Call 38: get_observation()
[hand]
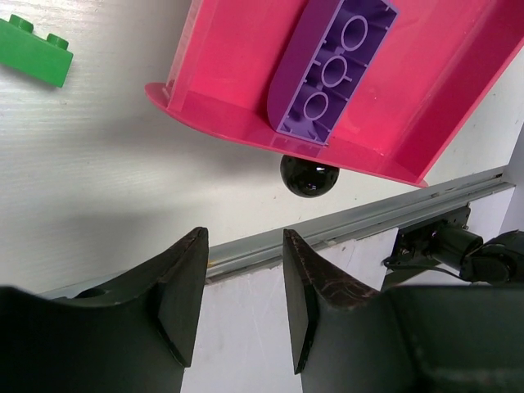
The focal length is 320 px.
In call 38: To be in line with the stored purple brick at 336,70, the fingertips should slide 0.04 metres right.
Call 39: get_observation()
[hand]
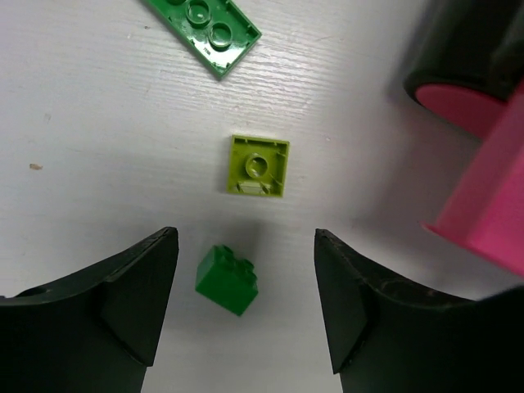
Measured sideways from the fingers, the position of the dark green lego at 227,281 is 0.01 metres left.
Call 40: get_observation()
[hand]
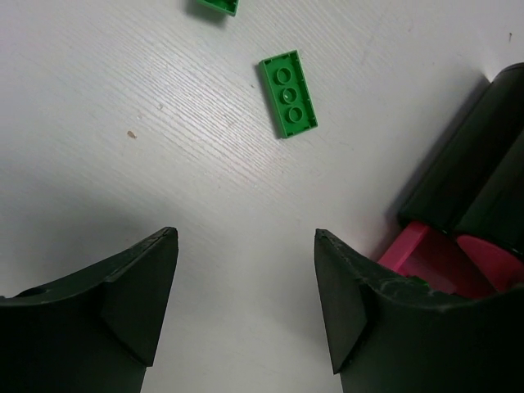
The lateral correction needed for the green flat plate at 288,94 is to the right.
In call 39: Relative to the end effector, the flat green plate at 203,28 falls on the left.
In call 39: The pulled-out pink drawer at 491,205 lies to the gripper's right.
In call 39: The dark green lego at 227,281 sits 0.18 metres from the camera.
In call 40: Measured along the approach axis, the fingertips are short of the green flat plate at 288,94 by 0.15 metres.
